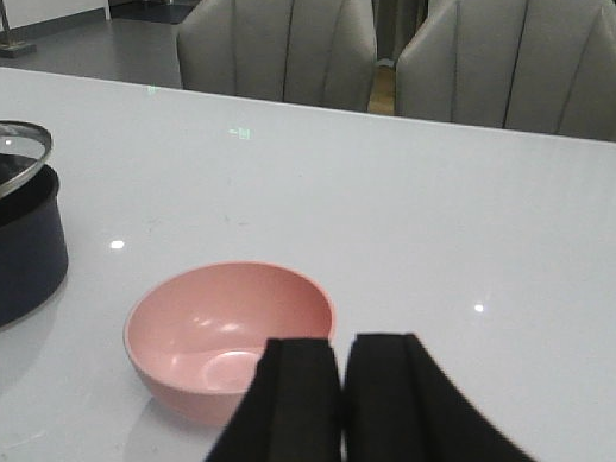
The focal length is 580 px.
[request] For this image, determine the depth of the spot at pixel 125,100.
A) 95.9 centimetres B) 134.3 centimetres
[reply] A) 95.9 centimetres
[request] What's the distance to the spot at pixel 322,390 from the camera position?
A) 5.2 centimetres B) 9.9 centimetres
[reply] B) 9.9 centimetres
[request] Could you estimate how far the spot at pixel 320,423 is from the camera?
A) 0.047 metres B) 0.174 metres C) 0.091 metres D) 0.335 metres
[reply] C) 0.091 metres
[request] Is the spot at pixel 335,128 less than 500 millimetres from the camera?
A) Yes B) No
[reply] B) No
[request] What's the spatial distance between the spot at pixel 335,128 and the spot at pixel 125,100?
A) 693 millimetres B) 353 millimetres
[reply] B) 353 millimetres
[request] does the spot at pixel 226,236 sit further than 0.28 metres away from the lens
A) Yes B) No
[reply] A) Yes
